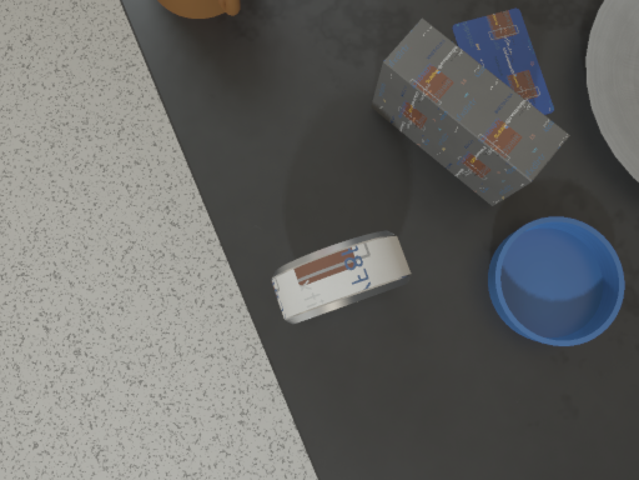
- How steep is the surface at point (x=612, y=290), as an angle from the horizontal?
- 86°
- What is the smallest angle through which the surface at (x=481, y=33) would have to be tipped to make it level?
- 0°
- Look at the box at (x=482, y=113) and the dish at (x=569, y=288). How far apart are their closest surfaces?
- 0.023 meters
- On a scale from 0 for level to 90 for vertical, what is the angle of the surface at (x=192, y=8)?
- 89°
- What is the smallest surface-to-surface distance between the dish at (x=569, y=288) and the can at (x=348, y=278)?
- 0.063 meters
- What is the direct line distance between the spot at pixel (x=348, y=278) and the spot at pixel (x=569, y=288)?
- 0.182 meters
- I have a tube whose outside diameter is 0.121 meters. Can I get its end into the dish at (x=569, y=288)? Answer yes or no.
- No
